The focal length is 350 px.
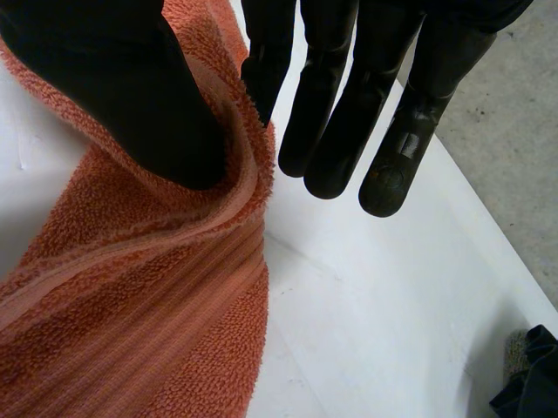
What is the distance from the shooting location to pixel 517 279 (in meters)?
0.509

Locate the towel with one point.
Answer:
[131,321]

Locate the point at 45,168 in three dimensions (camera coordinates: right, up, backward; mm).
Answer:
(-101, 17, -149)

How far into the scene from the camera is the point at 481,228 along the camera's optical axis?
0.513 metres

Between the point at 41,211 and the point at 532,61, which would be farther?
the point at 532,61

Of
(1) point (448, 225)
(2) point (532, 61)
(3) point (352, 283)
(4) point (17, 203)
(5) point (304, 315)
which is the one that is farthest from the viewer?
(2) point (532, 61)

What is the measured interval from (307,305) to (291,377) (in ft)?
0.144

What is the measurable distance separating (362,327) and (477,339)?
173 millimetres

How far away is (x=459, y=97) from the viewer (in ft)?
1.901

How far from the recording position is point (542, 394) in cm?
23.8

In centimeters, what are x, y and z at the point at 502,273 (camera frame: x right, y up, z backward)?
(31.8, -9.4, -47.8)

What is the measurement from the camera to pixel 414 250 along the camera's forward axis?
333 millimetres

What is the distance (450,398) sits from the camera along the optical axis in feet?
0.843

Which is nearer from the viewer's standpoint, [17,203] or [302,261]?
[17,203]

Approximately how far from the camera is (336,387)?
0.195 meters

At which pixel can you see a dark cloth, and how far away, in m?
(532, 374), 0.253 m

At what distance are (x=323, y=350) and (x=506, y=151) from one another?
0.529 meters

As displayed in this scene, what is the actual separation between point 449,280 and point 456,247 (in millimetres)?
72

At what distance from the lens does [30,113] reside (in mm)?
155
